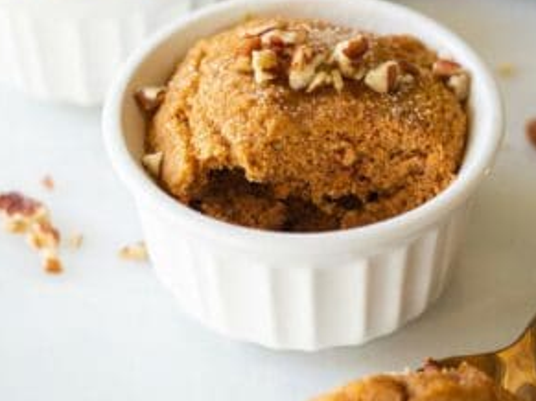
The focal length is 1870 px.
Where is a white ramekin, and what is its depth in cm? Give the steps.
Pixel: (302, 263)
Edges: (104, 120), (450, 263)
Size in pixels = √((450 − 104)² + (263 − 120)²) = 374 px
True size ≈ 8.6 cm
Depth = focal length × true size / size in pixels = 1870 × 8.6 / 374 = 43.0 cm
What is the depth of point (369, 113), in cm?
43.1
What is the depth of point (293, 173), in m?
0.428
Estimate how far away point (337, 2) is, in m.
0.476
